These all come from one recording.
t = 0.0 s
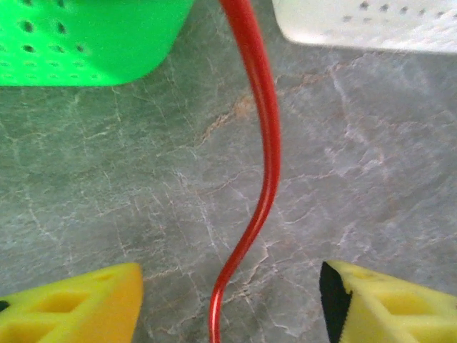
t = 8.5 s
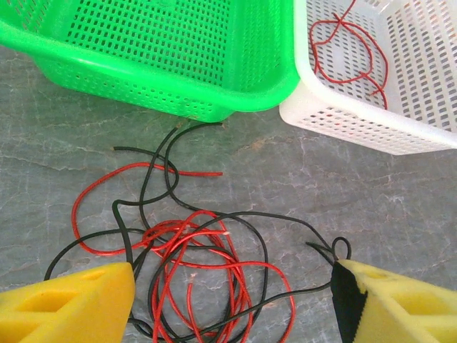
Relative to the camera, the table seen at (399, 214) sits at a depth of 0.36 m.
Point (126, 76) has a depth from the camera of 0.19 m.
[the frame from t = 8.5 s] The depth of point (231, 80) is 0.33 m.
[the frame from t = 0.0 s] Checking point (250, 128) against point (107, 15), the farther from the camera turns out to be point (250, 128).
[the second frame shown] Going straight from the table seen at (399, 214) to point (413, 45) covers 0.26 m.
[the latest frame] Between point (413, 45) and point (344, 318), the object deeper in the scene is point (413, 45).
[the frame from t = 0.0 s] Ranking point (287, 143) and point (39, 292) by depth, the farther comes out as point (287, 143).
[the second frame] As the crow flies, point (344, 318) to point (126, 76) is 0.19 m.
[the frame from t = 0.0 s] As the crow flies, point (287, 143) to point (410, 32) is 0.09 m.
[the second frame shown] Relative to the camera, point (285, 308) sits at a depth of 0.27 m.
